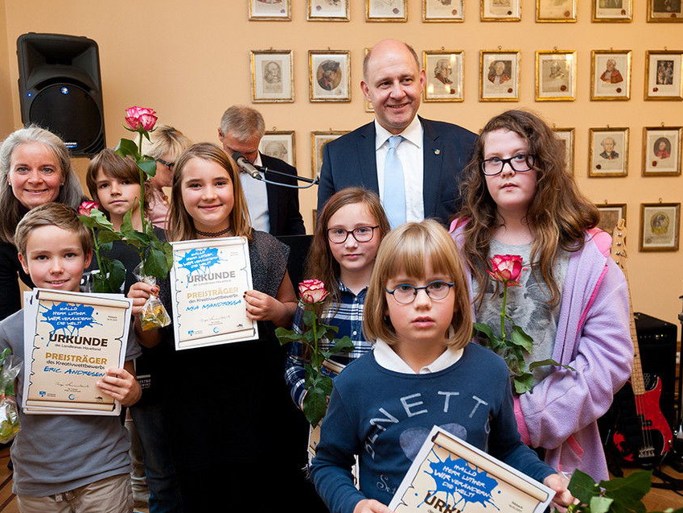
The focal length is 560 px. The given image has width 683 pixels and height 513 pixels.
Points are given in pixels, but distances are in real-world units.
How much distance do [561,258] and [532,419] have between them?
0.43m

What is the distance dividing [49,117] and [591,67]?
4048mm

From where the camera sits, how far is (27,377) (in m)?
1.51

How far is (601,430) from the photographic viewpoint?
10.7 feet

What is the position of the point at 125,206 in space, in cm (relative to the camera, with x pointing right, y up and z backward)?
(-88, 20, -230)

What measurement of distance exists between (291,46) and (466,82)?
1.41 meters

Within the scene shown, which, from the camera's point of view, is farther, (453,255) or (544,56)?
(544,56)

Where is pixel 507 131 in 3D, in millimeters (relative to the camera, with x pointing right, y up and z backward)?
(455, 342, -1550)

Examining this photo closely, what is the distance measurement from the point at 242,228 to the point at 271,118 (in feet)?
9.07

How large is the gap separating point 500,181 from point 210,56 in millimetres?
3422

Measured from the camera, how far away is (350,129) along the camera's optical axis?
14.8ft

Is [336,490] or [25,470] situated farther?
[25,470]

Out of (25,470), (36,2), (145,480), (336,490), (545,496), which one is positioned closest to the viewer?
(545,496)

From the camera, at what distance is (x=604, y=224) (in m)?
4.76

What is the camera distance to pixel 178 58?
431 centimetres

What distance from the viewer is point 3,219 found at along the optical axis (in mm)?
2032

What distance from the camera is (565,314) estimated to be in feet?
4.85

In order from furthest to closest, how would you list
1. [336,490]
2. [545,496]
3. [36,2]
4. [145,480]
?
[36,2] → [145,480] → [336,490] → [545,496]

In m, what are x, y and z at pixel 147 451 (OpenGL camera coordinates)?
(-0.79, -0.79, -2.29)

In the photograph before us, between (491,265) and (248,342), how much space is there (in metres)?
0.81

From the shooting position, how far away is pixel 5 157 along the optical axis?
2059 mm

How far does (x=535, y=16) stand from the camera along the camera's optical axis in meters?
4.50
